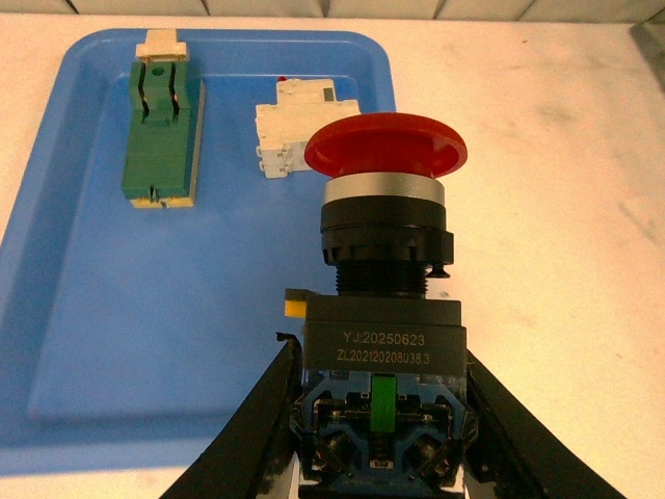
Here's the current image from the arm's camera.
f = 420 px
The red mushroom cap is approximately 0.5 in in width.
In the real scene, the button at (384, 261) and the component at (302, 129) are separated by 9.2 in, point to point.
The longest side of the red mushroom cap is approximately 1.3 in.
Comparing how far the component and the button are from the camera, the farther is the component.
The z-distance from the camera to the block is 11.6 in.
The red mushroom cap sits 3.4 in from the camera.
